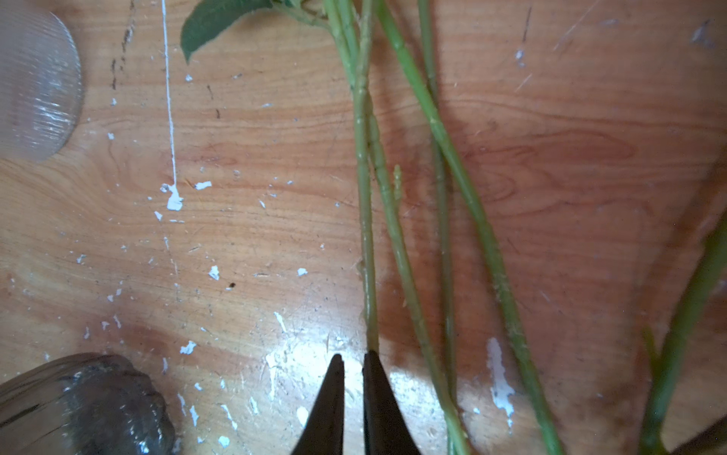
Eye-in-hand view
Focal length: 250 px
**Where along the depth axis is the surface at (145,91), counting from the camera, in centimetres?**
approx. 14.1 centimetres

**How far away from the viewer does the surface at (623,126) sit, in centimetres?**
approx. 8.7 centimetres

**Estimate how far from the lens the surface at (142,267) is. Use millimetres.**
approx. 147 millimetres

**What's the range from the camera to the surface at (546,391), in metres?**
approx. 0.097 metres

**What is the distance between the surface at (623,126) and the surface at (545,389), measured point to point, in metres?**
approx. 0.093 metres

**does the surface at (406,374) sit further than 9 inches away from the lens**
no

